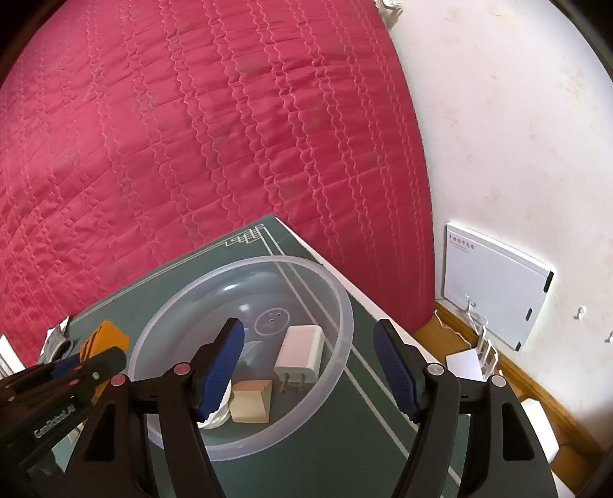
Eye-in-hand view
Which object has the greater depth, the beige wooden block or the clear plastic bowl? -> The clear plastic bowl
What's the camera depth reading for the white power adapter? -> About 154 millimeters
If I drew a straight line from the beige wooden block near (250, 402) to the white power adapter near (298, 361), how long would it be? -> About 46 millimeters
